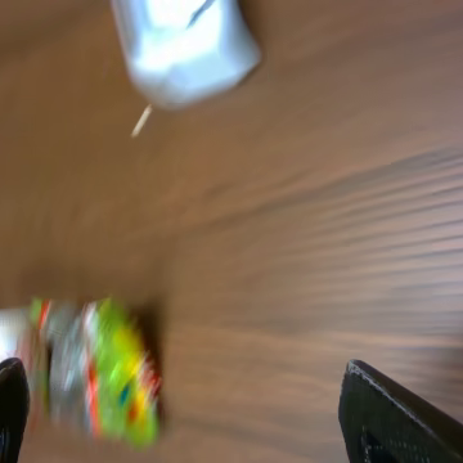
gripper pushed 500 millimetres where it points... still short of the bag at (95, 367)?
No.
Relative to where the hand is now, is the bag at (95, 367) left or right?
Left.
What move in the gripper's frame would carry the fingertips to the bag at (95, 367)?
Left 74 millimetres / down 183 millimetres / forward 202 millimetres.
